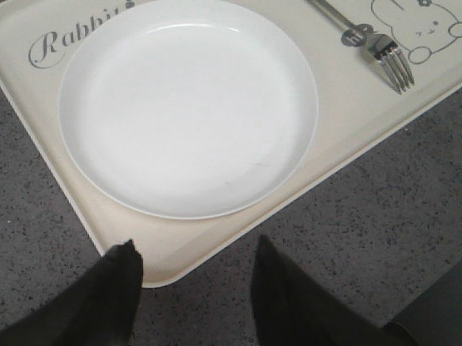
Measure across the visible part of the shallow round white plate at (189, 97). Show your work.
Real size ≈ 18.5 cm
Opposite edges: (59, 109), (317, 109)
Size in the image = 317 - 59 = 258 px
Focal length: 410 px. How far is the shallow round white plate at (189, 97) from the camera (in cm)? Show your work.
Distance = focal length * real size / size in the image = 410 * 18.5 / 258 = 29.4 cm
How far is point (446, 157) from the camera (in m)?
0.296
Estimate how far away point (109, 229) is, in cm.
27.3
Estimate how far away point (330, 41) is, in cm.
33.6
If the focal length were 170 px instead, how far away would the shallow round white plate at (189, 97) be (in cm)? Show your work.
Distance = focal length * real size / size in the image = 170 * 18.5 / 258 = 12.2 cm
